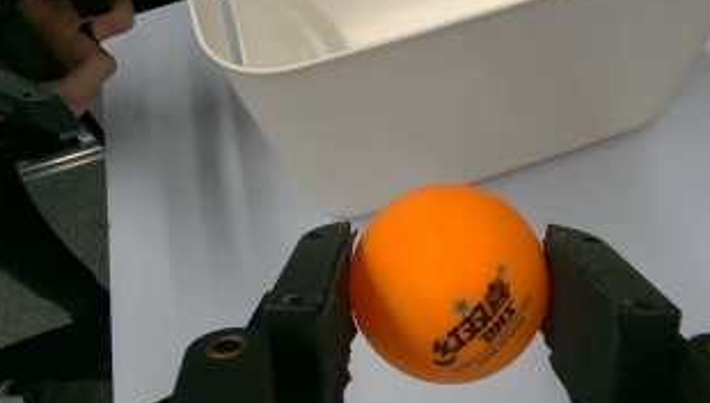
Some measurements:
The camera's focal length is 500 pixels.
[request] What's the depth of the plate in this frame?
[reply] I can't tell, because I don't see any plate.
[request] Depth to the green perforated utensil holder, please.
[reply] I can't see the green perforated utensil holder here.
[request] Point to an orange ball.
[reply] (447, 282)
